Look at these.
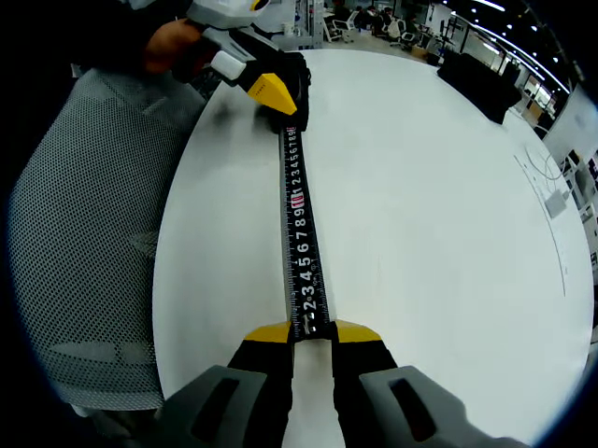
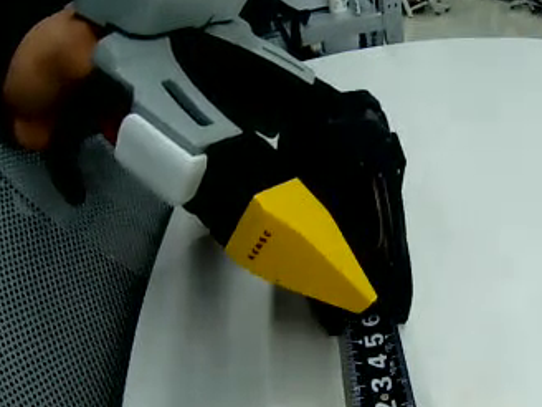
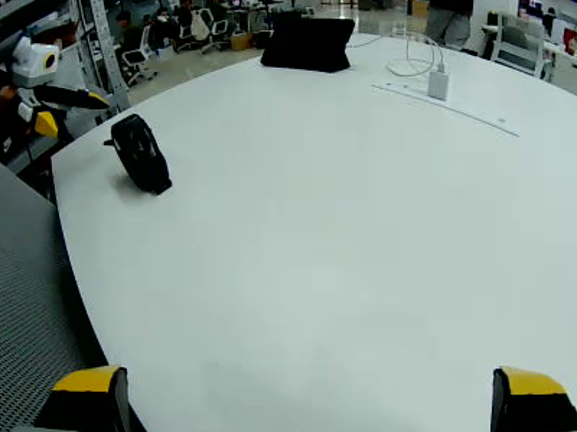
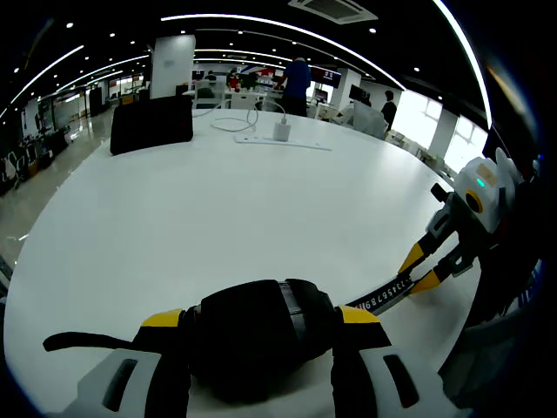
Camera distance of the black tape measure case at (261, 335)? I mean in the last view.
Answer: 5.5 cm.
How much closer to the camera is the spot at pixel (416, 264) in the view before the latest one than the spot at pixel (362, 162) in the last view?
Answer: 28.7 cm.
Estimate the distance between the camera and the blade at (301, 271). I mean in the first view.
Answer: 13.0 cm.
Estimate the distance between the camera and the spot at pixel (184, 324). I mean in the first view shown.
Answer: 12.3 cm.
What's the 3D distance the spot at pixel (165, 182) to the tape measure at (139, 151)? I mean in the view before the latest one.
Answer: 5.0 cm.
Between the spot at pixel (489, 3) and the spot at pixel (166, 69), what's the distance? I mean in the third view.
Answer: 522.7 cm.
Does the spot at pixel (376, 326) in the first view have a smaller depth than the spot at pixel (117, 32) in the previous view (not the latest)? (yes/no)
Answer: Yes.
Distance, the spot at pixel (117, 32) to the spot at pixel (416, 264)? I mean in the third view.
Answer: 506.3 cm.
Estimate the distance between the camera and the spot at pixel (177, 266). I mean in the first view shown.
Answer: 14.4 cm.
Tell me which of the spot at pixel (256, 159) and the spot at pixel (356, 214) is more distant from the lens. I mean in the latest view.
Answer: The spot at pixel (256, 159).
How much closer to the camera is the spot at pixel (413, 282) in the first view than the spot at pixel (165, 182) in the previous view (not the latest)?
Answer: 21.9 cm.
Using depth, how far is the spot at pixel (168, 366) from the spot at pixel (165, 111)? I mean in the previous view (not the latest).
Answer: 52.8 cm.
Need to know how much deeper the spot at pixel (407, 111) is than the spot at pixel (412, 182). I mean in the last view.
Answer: 313.6 cm.
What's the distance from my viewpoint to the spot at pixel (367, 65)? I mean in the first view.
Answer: 31.5 cm.
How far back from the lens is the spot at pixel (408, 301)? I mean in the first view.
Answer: 12.6 cm.
